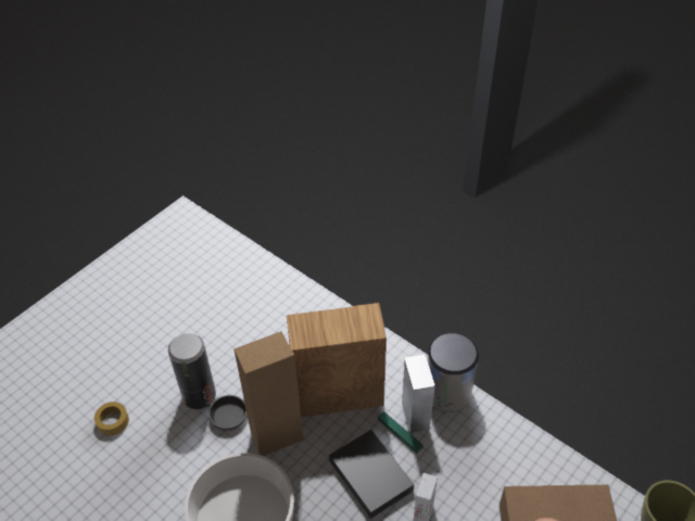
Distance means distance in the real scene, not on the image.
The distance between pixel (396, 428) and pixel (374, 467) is 0.08 meters.
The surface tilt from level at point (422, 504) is 89 degrees.
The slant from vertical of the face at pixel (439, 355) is 89 degrees.
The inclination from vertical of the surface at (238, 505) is 90 degrees.
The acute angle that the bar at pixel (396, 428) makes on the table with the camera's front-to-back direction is 43 degrees.
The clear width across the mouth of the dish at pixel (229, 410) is 0.05 meters.
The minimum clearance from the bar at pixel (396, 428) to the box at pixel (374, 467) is 0.03 meters.
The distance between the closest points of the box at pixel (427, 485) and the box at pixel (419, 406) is 0.11 meters.
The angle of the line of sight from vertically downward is 41 degrees.
